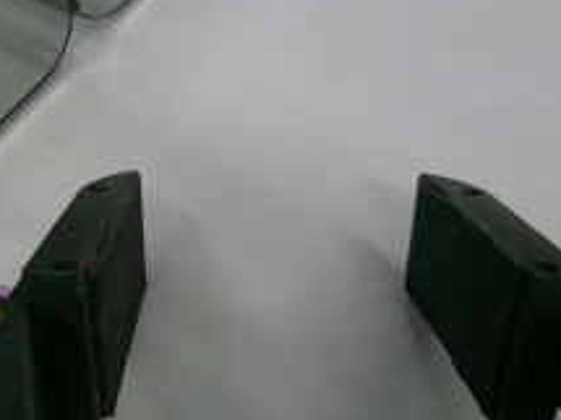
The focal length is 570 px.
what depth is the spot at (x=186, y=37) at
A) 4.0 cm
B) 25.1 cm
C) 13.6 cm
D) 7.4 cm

C)

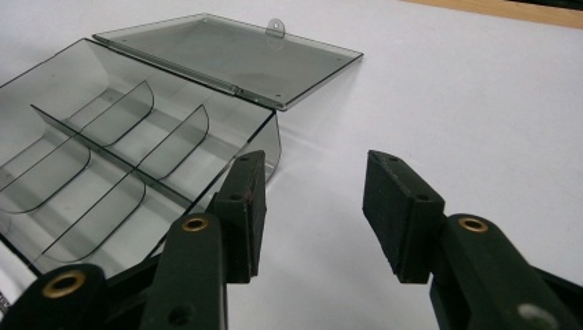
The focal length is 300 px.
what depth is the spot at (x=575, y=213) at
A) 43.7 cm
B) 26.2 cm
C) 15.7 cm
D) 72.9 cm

C)

